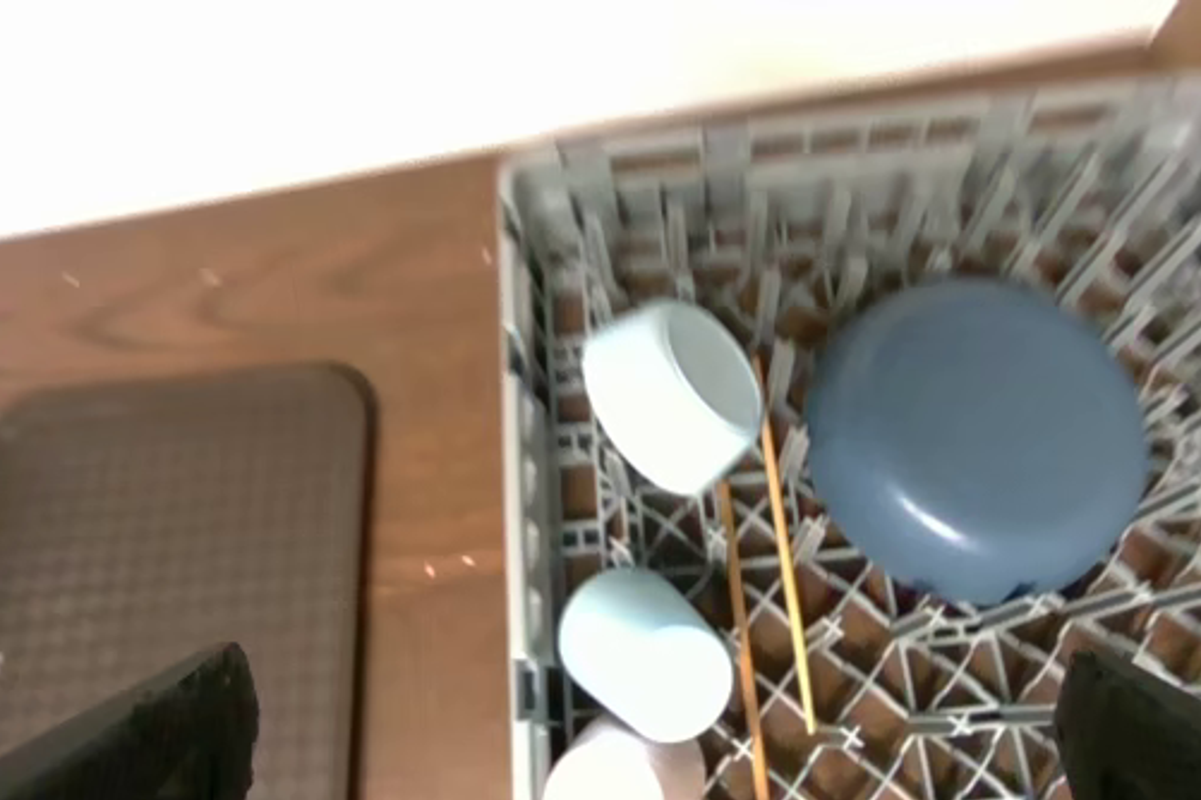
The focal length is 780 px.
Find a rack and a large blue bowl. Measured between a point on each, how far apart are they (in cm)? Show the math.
Rack: at (526, 480), depth ≈ 43.6 cm
Large blue bowl: at (976, 432), depth ≈ 41.8 cm
Offset across the image ≈ 24.7 cm
Depth offset = 43.6 − 41.8 = 1.8 cm
Total distance = √(offset across the image² + depth offset²) = √(24.7² + 1.8²) = 24.8 cm
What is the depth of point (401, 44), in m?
0.530
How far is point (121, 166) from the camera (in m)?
0.582
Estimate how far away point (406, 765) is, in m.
0.470
